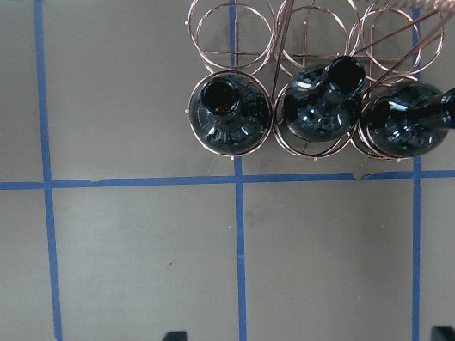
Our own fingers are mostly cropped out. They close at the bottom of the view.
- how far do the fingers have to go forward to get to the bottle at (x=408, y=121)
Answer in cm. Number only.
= 19.7
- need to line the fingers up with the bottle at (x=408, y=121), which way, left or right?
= right
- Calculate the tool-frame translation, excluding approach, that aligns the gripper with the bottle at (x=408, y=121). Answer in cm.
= right 10.2, up 10.1
